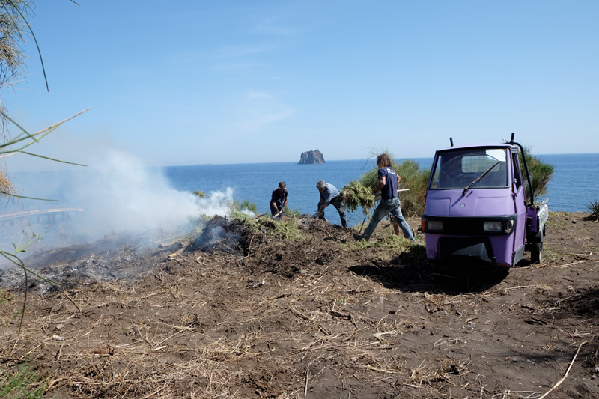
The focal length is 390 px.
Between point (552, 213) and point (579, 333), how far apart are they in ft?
34.6

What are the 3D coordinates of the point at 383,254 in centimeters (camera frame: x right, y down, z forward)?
(185, 120, 864)

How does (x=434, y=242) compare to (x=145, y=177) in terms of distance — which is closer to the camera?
(x=434, y=242)

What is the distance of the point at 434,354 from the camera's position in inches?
170

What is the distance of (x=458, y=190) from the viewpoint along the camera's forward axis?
21.4 ft

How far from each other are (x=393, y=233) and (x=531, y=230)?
446 cm

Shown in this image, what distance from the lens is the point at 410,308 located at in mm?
5746

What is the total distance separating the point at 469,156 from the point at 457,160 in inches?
7.6

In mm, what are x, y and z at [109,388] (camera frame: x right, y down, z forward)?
(-1765, 1755, 3650)

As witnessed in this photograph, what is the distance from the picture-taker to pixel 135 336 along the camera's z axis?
5.09 meters

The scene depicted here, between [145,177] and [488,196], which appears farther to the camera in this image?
[145,177]

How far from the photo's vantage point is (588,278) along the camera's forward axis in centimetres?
646

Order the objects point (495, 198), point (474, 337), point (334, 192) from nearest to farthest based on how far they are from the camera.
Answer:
point (474, 337) → point (495, 198) → point (334, 192)

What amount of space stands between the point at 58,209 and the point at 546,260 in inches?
1168

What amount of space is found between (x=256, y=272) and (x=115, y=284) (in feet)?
8.84

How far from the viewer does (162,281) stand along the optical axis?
7590 mm

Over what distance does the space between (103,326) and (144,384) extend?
7.05ft

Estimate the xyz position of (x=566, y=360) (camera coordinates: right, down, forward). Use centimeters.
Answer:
(271, 163, 398)

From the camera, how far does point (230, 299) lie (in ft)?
21.9

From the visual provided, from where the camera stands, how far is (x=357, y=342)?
4.68 meters

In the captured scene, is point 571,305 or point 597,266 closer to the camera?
point 571,305

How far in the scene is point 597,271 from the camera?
6895 mm

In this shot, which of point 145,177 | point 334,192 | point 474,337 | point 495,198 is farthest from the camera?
point 145,177
